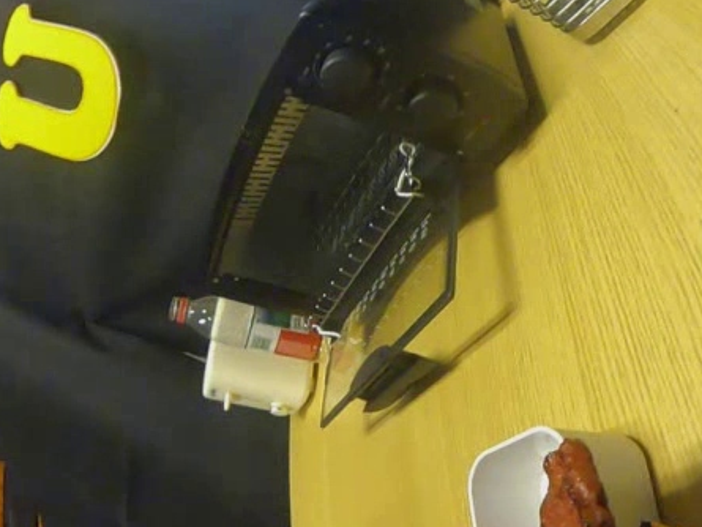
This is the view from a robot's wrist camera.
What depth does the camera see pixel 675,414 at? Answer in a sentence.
The distance between the lens and pixel 675,414 is 14.6 cm.

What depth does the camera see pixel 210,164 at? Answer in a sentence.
The distance between the lens and pixel 210,164 is 82.9 cm.

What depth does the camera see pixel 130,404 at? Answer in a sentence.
The distance between the lens and pixel 130,404 is 119.7 cm.

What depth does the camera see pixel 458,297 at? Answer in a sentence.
The distance between the lens and pixel 458,297 is 35.3 cm.

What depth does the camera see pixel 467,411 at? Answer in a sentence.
The distance between the lens and pixel 467,411 is 29.3 cm.

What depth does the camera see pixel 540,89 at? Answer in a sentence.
The distance between the lens and pixel 540,89 is 34.5 cm.

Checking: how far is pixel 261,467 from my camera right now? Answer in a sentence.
Seen from the camera, pixel 261,467 lies at a depth of 132.8 cm.

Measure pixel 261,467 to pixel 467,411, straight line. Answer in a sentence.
The segment joining pixel 261,467 and pixel 467,411 has a length of 121.4 cm.

